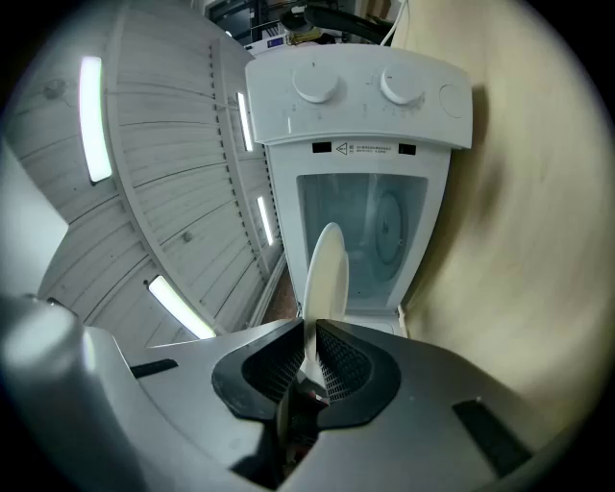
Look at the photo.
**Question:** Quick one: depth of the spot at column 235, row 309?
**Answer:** about 2.62 m

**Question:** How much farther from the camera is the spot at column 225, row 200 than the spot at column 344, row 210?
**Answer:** about 1.93 m

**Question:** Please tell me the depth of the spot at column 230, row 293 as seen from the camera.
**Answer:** about 2.50 m

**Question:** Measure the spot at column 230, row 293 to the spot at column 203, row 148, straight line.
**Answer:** about 2.56 m

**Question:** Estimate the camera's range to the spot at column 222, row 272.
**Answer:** about 2.35 m

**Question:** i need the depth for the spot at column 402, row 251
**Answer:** about 0.24 m

